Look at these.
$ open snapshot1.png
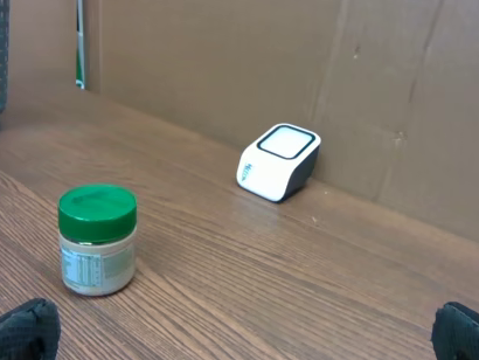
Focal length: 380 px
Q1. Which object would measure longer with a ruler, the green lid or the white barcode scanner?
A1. The white barcode scanner

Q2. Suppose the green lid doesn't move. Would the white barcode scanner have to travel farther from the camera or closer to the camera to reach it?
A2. Closer

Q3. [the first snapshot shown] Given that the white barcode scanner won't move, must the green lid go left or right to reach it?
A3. Right

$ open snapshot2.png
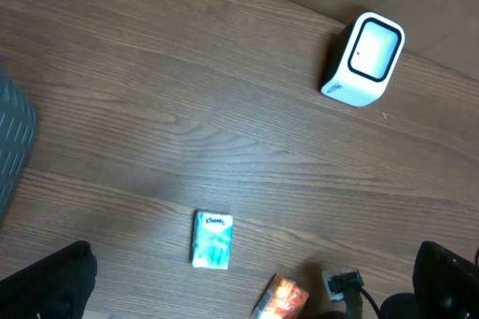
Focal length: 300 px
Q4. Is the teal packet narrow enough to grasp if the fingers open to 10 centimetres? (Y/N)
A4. Y

